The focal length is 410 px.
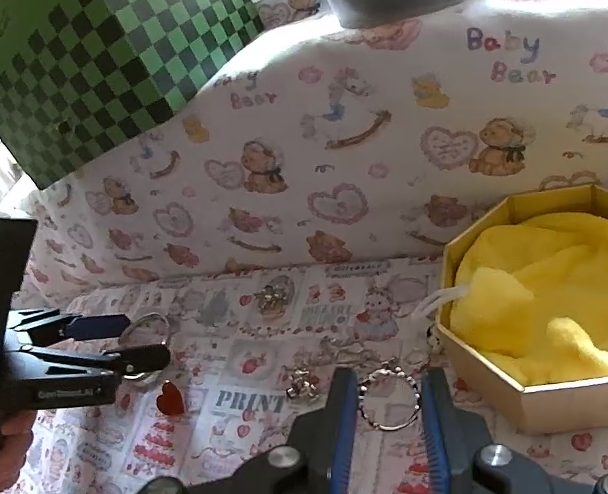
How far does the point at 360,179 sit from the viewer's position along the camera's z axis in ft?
0.715

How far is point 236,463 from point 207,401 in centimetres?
5.1

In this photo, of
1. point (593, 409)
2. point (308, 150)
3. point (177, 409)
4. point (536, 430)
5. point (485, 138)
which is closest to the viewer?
point (593, 409)

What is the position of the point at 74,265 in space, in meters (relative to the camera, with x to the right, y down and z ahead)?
(-0.259, 0.016, 0.398)

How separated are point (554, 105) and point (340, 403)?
0.151 m

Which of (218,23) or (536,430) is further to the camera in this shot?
(218,23)

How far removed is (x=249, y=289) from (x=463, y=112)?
19.4 centimetres

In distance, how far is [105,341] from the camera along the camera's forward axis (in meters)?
0.334

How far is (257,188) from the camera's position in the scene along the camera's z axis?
0.804 feet

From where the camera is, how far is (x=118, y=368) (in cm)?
20.9

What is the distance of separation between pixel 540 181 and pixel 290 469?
18.5 cm

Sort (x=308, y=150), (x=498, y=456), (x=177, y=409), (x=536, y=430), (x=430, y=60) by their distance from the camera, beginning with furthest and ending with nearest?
1. (x=177, y=409)
2. (x=308, y=150)
3. (x=430, y=60)
4. (x=536, y=430)
5. (x=498, y=456)

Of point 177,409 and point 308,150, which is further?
point 177,409

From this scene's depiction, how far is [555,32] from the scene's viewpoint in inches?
4.81

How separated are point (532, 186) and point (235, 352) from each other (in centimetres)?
20.6

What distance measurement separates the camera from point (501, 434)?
0.476ft

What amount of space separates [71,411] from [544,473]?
351 mm

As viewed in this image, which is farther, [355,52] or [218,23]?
[218,23]

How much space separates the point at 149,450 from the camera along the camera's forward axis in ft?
0.748

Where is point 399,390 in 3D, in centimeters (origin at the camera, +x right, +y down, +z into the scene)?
(4.6, 7.2, 18.8)

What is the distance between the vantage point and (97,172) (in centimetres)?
27.4

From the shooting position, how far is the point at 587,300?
15.3 cm

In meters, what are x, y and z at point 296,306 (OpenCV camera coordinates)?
(-0.006, 0.039, 0.263)
